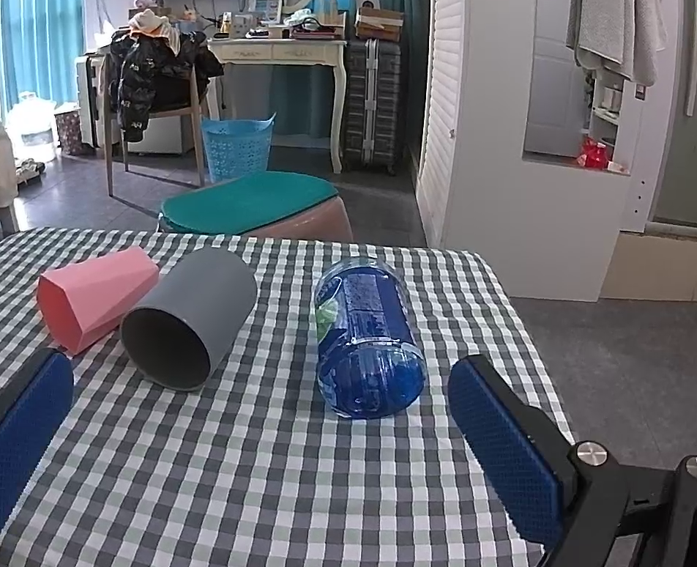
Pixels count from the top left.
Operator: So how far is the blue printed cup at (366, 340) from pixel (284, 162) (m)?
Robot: 2.35
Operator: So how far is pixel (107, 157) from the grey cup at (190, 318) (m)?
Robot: 1.96
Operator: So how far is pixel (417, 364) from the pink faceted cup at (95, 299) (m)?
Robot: 0.24
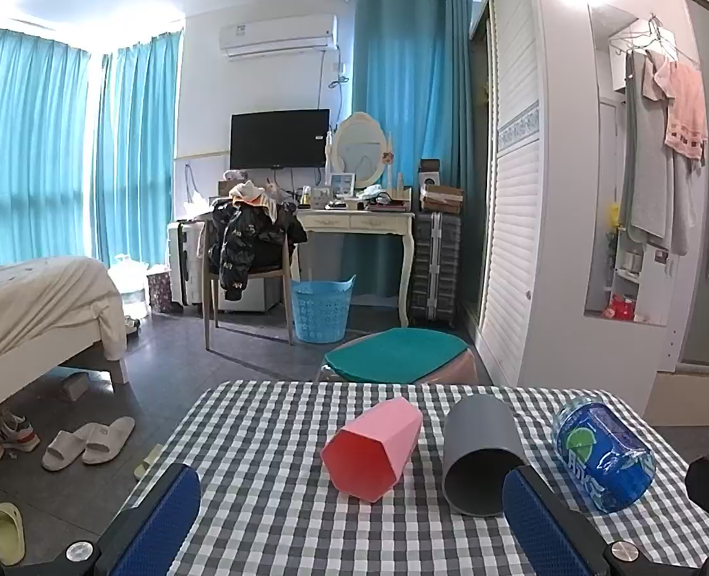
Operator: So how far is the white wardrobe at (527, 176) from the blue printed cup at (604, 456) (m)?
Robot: 1.33
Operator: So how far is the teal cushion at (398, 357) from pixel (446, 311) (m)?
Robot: 1.78
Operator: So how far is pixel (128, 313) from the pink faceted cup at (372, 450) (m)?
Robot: 2.72
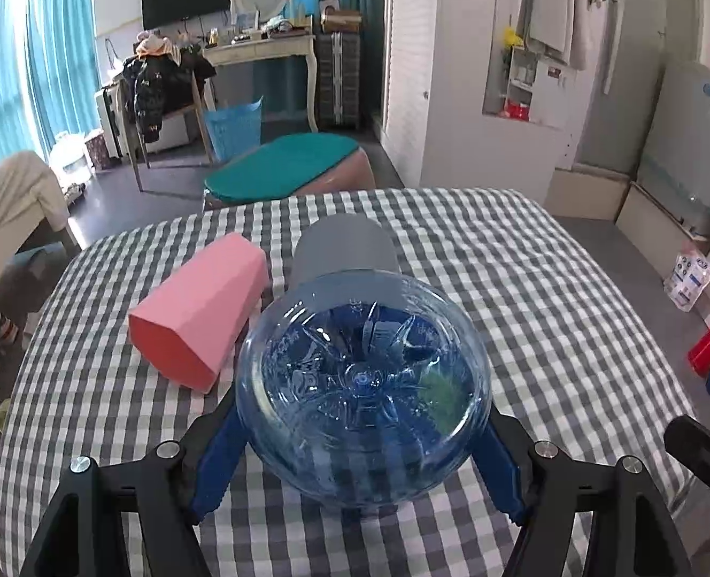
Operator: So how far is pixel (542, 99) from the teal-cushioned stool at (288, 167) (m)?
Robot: 1.09
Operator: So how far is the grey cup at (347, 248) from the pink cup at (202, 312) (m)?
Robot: 0.09
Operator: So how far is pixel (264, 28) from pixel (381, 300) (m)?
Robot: 2.40
